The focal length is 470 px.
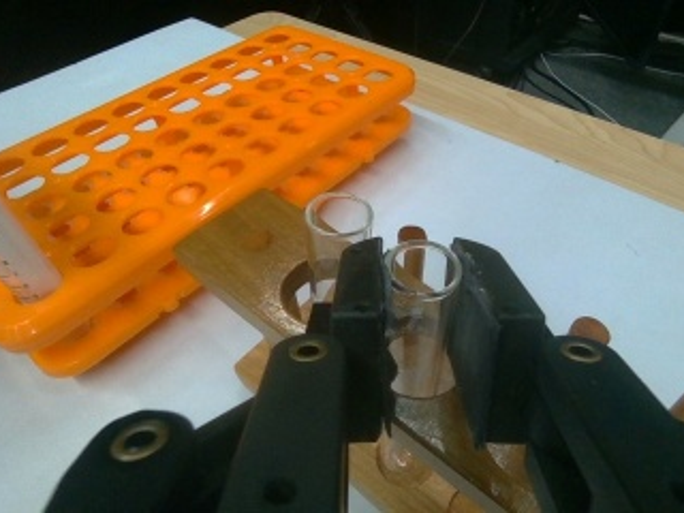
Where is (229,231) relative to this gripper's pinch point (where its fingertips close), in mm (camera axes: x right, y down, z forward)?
(-48, -14, 26)

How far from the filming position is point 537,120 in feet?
1.138

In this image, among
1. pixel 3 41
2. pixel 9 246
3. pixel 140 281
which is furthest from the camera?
pixel 3 41

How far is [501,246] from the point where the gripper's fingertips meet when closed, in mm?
143

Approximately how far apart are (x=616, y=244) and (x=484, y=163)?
0.092 m

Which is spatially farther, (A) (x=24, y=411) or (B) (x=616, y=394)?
(A) (x=24, y=411)

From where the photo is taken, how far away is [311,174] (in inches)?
9.94

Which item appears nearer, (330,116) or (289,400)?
(289,400)

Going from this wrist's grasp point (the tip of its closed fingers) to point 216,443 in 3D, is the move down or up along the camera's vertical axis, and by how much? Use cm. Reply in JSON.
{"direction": "down", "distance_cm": 1.9}

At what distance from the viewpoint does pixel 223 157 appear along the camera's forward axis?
228mm

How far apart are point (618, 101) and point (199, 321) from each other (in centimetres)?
163.9

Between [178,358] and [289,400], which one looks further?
[178,358]

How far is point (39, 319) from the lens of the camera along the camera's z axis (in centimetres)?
17.2

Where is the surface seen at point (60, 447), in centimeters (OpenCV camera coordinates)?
(-11.0, 7.5, 18.8)

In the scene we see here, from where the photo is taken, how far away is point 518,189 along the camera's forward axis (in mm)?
265

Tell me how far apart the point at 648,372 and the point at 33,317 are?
0.238m

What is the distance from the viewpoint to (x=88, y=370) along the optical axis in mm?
211

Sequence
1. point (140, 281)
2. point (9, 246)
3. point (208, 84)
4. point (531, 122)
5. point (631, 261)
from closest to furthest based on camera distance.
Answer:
point (9, 246)
point (140, 281)
point (631, 261)
point (208, 84)
point (531, 122)

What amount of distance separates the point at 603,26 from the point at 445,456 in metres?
1.886

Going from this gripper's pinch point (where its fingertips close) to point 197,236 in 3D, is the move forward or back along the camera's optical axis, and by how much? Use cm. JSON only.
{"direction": "forward", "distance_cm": 2.6}

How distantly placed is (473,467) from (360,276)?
0.119 feet

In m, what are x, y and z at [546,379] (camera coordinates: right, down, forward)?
(0.030, 0.018, 0.066)

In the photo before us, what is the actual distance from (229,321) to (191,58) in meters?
0.293

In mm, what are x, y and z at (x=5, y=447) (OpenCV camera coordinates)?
(-132, 75, 191)

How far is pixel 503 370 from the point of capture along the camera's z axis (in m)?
0.070

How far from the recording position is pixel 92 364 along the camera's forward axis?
19.6 centimetres

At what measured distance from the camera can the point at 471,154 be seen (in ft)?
0.953
